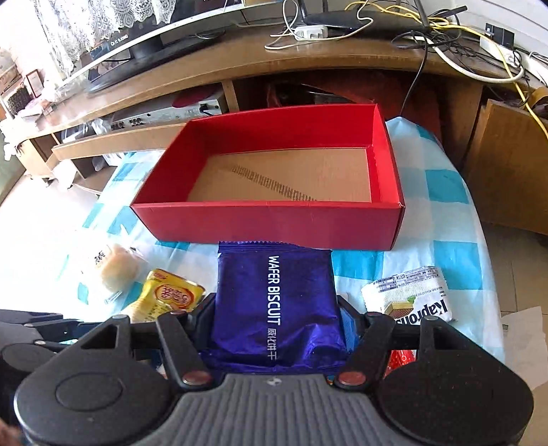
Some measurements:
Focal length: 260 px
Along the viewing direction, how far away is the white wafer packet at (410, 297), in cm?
20.2

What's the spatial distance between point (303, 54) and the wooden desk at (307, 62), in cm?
2.0

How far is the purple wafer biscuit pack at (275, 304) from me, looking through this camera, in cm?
11.9

